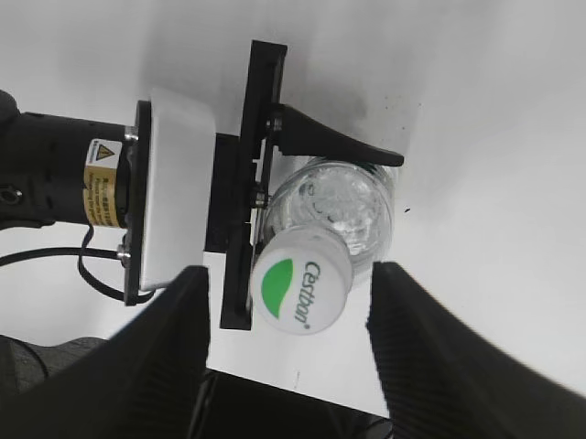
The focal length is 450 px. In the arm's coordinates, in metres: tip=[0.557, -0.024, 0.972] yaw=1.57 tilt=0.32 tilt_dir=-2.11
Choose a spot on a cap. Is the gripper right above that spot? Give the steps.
Cap: at (301, 281)
Spot straight below the gripper: (305, 270)
Offset right in the picture ≈ -0.001 m
Offset up in the picture ≈ -0.003 m
Picture right, in the arm's axes = (cos(yaw), sin(yaw)) = (cos(1.57), sin(1.57)) = (0.001, 1.000)
Picture up, in the arm's axes = (-sin(yaw), cos(yaw)) = (-1.000, 0.001)
Move = offset right × picture right + offset up × picture up = -0.001 × (0.001, 1.000) + (-0.003) × (-1.000, 0.001) = (0.003, -0.001) m
Goal = tip + move = (0.557, -0.024) + (0.003, -0.001) = (0.560, -0.025) m
Length of the move = √(0.003² + (-0.001)²) = 0.003 m
Lined up (within 0.02 m)? 0.003 < 0.02, so yes
